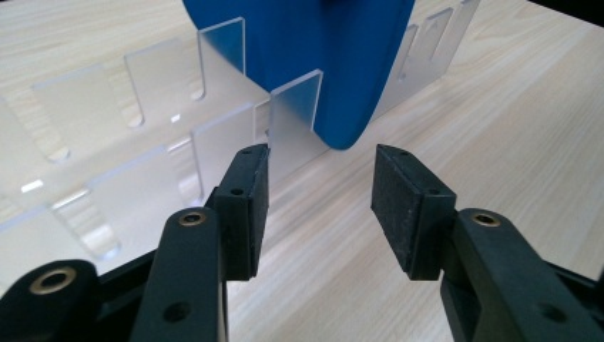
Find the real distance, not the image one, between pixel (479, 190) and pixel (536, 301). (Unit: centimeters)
approximately 15.9 centimetres

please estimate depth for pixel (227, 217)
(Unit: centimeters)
approximately 7.9 centimetres

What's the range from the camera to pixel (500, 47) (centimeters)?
approximately 30.3 centimetres

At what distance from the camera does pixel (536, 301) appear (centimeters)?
approximately 5.1 centimetres

